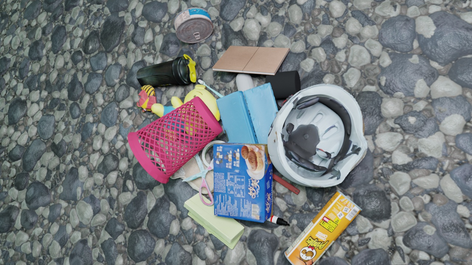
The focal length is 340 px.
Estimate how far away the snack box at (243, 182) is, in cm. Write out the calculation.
Opposite edges: (243, 143), (243, 220)
Actual span across the view ≈ 21.1 cm
Span in the image = 220 - 143 = 77 px
Depth = focal length × actual span / span in the image = 340 × 21.1 / 77 = 93.2 cm
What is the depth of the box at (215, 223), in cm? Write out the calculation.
Opposite edges: (186, 200), (239, 239)
Actual span across the view ≈ 19.5 cm
Span in the image = √((239 - 186)² + (239 - 200)²) = 66 px
Depth = focal length × actual span / span in the image = 340 × 19.5 / 66 = 100.5 cm
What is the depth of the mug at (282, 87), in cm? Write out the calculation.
Opposite edges: (265, 82), (300, 82)
Actual span across the view ≈ 10.5 cm
Span in the image = 300 - 265 = 35 px
Depth = focal length × actual span / span in the image = 340 × 10.5 / 35 = 102.0 cm
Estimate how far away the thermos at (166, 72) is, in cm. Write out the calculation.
Opposite edges: (138, 81), (195, 63)
Actual span across the view ≈ 21.1 cm
Span in the image = √((195 - 138)² + (81 - 63)²) = 60 px
Depth = focal length × actual span / span in the image = 340 × 21.1 / 60 = 119.6 cm
